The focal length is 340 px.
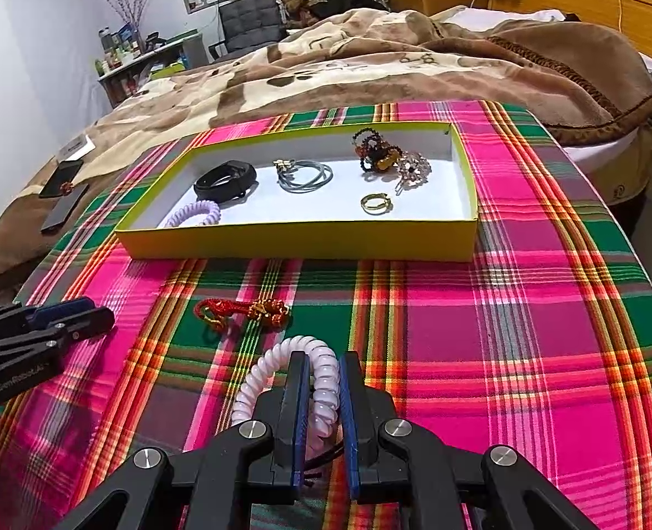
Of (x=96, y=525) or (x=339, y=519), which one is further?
(x=339, y=519)

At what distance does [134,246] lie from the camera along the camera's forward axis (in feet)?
0.85

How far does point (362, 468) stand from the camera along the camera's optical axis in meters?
0.07

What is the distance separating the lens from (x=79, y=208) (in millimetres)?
553

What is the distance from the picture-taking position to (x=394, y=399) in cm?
15.0

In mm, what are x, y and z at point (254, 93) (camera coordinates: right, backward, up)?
(-180, -781, 439)

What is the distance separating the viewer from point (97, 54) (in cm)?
178.4

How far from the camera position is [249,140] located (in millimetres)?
338

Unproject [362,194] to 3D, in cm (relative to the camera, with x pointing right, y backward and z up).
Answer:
(2.9, -27.1, 5.7)

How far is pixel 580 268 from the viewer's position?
0.18 metres

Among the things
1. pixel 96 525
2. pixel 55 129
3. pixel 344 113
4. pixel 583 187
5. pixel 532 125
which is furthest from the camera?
pixel 55 129

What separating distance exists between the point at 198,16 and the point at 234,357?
2885 millimetres

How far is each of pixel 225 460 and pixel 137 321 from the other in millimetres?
193

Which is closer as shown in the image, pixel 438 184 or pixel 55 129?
pixel 438 184

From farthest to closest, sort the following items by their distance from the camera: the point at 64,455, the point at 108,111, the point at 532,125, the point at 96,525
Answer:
the point at 108,111
the point at 532,125
the point at 64,455
the point at 96,525

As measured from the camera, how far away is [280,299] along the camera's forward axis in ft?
0.68

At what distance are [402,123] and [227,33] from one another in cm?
254.0

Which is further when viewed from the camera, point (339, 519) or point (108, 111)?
point (108, 111)

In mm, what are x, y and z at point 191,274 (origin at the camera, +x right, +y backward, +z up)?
(-101, -242, -7)

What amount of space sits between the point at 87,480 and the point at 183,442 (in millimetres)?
74

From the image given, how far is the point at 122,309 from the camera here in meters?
0.23

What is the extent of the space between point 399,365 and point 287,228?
0.11 m

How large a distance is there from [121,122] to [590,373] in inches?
47.33
